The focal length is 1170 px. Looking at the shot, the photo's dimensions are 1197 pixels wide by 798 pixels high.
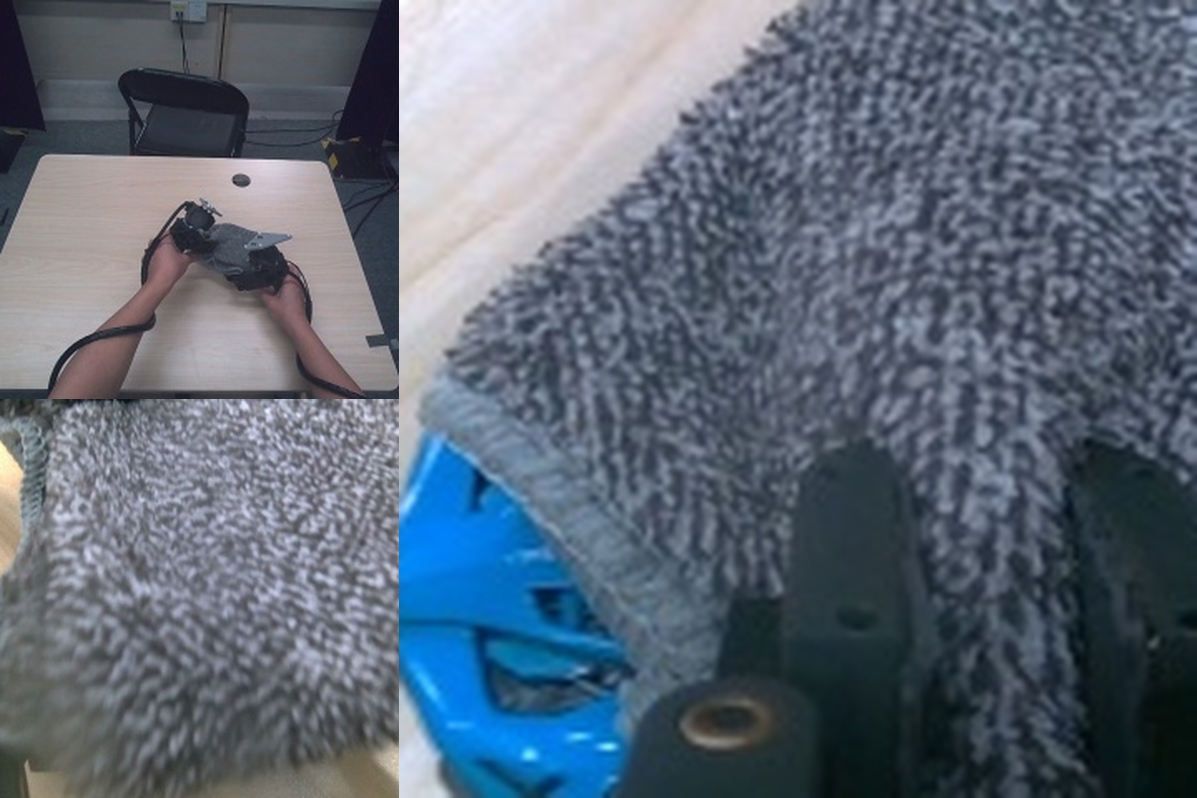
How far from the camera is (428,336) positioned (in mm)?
173

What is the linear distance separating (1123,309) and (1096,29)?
34mm

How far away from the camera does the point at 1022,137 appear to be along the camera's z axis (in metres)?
0.107

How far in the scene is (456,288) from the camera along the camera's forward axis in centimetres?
17.6

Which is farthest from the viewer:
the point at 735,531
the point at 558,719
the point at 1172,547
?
the point at 558,719

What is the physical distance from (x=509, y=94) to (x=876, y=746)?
14.4 centimetres

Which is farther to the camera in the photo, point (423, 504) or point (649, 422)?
point (423, 504)

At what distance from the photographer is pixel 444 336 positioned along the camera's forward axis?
0.173m

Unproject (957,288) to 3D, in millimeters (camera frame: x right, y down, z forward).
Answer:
(14, -9, 99)

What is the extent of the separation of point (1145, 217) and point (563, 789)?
0.088 metres

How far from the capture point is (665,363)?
0.113 meters

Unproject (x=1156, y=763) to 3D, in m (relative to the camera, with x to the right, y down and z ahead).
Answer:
(0.022, 0.023, 0.070)

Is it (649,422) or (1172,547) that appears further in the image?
(649,422)

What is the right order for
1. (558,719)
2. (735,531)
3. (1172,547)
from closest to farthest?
(1172,547) < (735,531) < (558,719)

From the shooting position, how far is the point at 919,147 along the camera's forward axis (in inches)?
4.31

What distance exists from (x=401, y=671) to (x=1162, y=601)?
103mm

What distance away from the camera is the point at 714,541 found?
0.333 feet

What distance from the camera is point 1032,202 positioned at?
0.337 ft

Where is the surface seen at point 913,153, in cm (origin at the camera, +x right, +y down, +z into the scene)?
(1.1, -2.3, 10.9)

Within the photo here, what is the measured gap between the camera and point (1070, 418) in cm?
9.4

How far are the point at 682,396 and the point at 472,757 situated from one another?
0.184 ft

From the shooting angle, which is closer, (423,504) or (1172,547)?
(1172,547)
